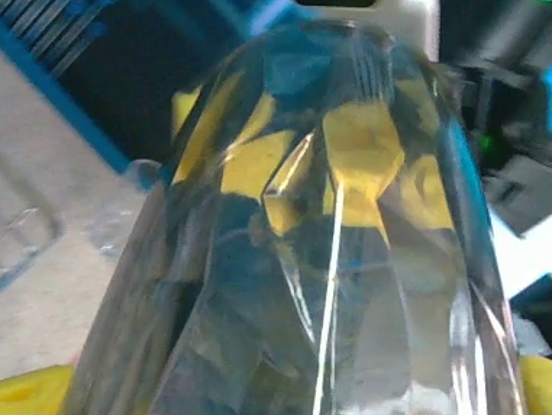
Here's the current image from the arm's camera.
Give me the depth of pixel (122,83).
29.0 in
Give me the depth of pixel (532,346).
19.3 in
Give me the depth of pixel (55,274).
20.7 in
